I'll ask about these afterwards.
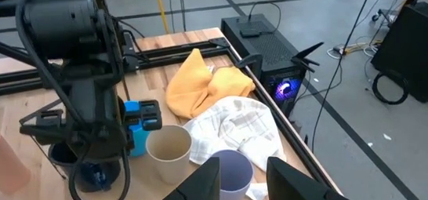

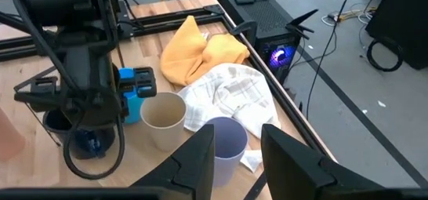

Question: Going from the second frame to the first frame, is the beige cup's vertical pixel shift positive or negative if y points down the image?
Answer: positive

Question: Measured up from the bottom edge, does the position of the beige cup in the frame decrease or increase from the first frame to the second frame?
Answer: increase

